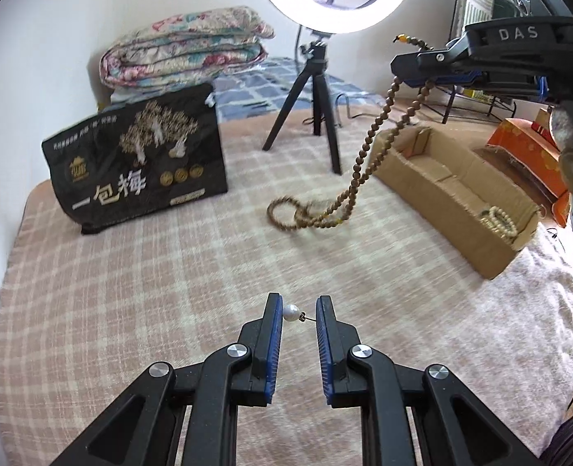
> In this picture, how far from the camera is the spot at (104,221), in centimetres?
27.7 centimetres
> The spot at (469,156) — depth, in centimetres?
34.1 centimetres
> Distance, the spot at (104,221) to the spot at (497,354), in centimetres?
49.7 centimetres
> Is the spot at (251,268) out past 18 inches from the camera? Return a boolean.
false
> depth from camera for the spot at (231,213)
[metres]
0.306 metres
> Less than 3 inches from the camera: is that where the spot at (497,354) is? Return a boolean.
false
